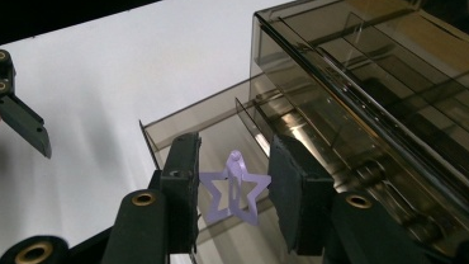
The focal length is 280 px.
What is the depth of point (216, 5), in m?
0.363
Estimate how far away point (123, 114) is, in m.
0.262
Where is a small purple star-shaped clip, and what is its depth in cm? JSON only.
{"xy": [235, 173], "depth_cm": 9.0}
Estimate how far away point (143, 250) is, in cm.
5.1
